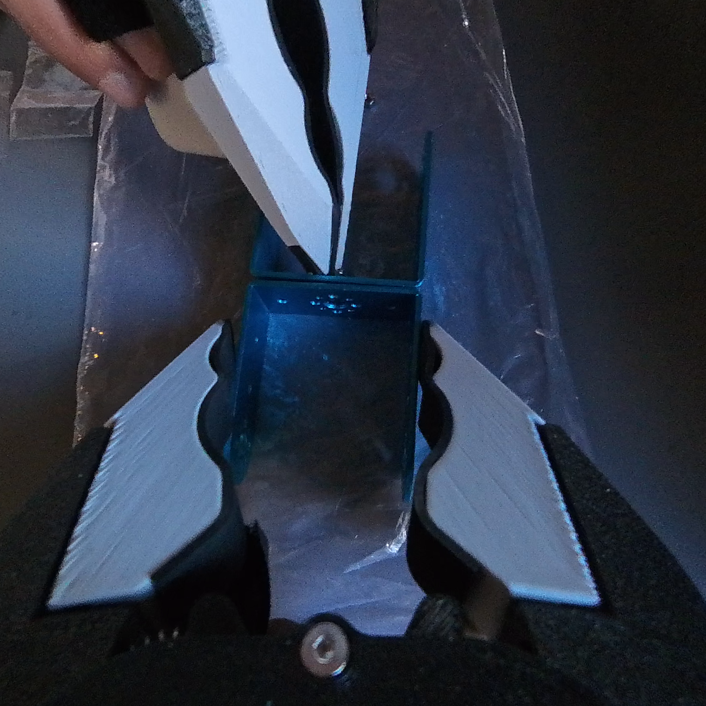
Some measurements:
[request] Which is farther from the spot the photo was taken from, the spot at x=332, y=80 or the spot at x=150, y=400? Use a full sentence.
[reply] Between the spot at x=332, y=80 and the spot at x=150, y=400, the greater distance from the camera belongs to the spot at x=332, y=80.
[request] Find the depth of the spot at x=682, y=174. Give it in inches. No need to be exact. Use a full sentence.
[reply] As far as I can tell, the spot at x=682, y=174 is 7 in from the camera.
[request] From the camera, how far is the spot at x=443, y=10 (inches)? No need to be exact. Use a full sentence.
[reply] Relative to the camera, the spot at x=443, y=10 sits at a depth of 8 in.
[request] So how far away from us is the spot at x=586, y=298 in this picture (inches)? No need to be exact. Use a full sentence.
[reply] The range from the camera to the spot at x=586, y=298 is 6 in.
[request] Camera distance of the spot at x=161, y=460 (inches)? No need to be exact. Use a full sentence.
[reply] The spot at x=161, y=460 has a depth from the camera of 3 in.
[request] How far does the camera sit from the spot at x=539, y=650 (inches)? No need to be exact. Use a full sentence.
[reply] As far as I can tell, the spot at x=539, y=650 is 2 in from the camera.
